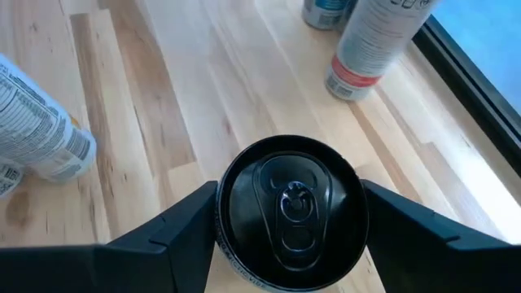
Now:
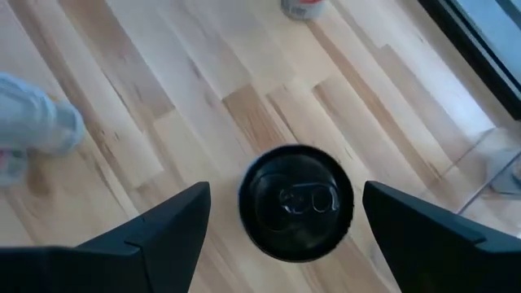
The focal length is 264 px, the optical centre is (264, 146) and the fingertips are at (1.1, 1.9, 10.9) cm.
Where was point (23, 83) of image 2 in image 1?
[50, 99]
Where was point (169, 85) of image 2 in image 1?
[197, 135]
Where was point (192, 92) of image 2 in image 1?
[218, 147]
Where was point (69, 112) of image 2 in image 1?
[85, 139]
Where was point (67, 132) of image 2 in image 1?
[74, 158]
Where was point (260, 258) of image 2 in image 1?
out of view
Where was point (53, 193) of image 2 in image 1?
[30, 224]
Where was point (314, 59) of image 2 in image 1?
[353, 141]
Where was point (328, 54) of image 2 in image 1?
[368, 139]
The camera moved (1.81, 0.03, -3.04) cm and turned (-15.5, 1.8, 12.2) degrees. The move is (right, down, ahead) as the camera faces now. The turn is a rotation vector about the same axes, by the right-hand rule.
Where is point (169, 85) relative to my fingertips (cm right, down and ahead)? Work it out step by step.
Same point in image 1: (197, 135)
Lens distortion: small
With the camera's turn undone = (197, 135) rotated by (15.5, -1.8, -12.2) degrees = (176, 77)
Parallax in y = 77 − 85 = -8 px, too small to triangulate
Depth ≈ 28.6 cm
Right of the camera = (x − centre x) × depth ÷ focal length = (169 − 264) × 28.6 ÷ 264 = -10.3 cm
Down from the camera = (y − centre y) × depth ÷ focal length = (85 − 146) × 28.6 ÷ 264 = -6.6 cm
Offset = (right, down, depth) − fingertips = (-10.3, -6.6, 28.6) − (1.1, 1.9, 10.9) = (-11.4, -8.5, 17.7) cm
If I closed now, would that point be between the fingertips? no
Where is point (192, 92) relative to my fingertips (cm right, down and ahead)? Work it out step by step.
Same point in image 1: (218, 147)
Lens distortion: small
With the camera's turn undone = (218, 147) rotated by (15.5, -1.8, -12.2) degrees = (201, 85)
Parallax in x = 201 − 192 = 9 px, too small to triangulate
Depth ≈ 28.7 cm
Right of the camera = (x − centre x) × depth ÷ focal length = (192 − 264) × 28.7 ÷ 264 = -7.8 cm
Down from the camera = (y − centre y) × depth ÷ focal length = (92 − 146) × 28.7 ÷ 264 = -5.9 cm
Offset = (right, down, depth) − fingertips = (-7.8, -5.9, 28.7) − (1.1, 1.9, 10.9) = (-8.9, -7.8, 17.8) cm
If I closed now, would that point be between the fingertips? no
